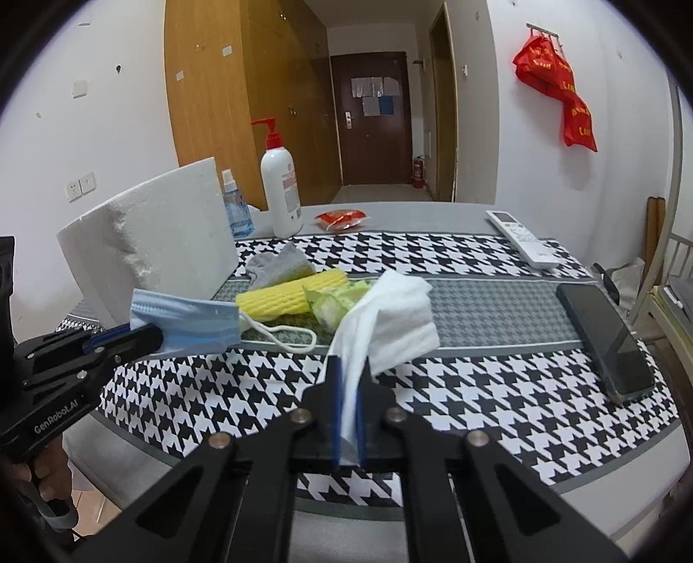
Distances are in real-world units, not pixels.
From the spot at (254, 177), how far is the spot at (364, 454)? 156.8 centimeters
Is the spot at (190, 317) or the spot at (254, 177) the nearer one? the spot at (190, 317)
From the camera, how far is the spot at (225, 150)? 125.6 centimeters
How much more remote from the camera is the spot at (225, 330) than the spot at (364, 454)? 9.8 centimeters
